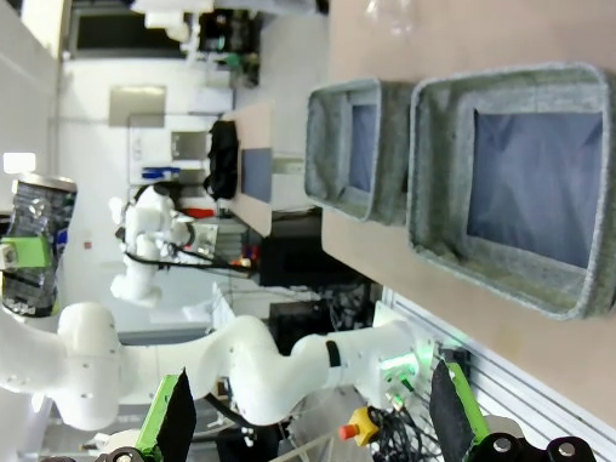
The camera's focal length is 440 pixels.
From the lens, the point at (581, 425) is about 494 mm away.
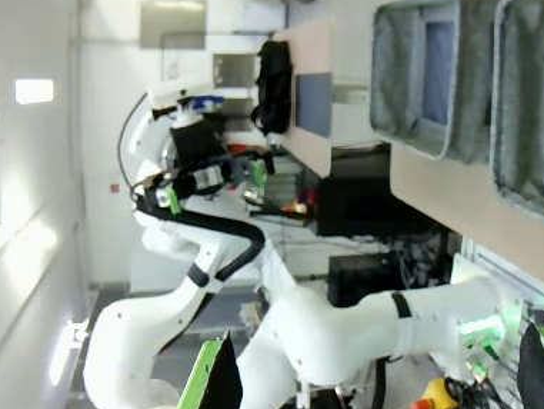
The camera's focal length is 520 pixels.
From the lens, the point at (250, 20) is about 6142 mm away.
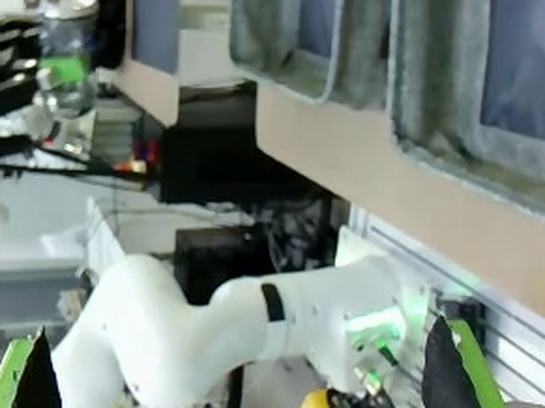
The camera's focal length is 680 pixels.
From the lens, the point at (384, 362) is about 930 mm away.
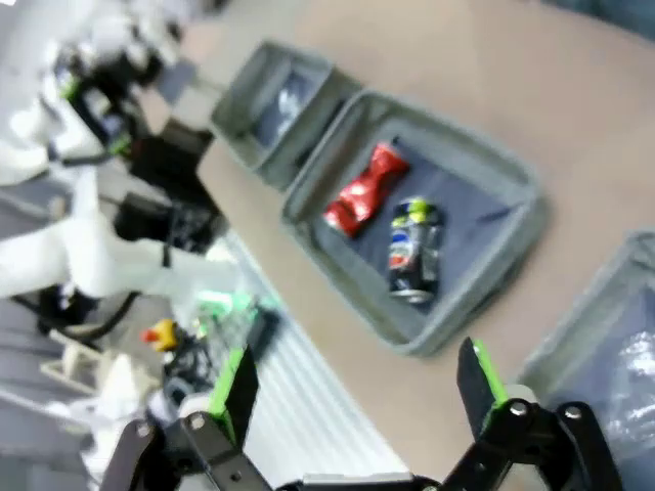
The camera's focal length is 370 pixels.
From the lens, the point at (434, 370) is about 393 mm away.
